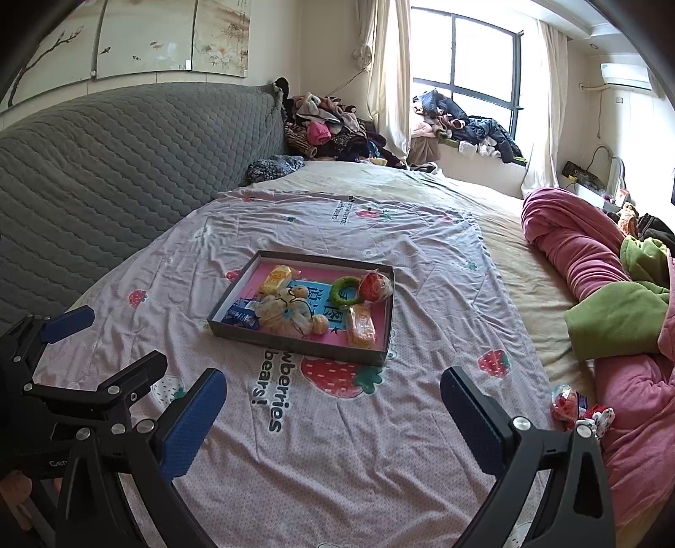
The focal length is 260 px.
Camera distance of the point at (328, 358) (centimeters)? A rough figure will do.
roughly 39 cm
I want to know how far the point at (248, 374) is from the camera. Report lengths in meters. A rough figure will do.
roughly 0.36 m
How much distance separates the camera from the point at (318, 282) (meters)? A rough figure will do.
roughly 0.52 m
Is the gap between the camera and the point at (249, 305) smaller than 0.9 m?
yep
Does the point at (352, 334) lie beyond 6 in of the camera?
yep
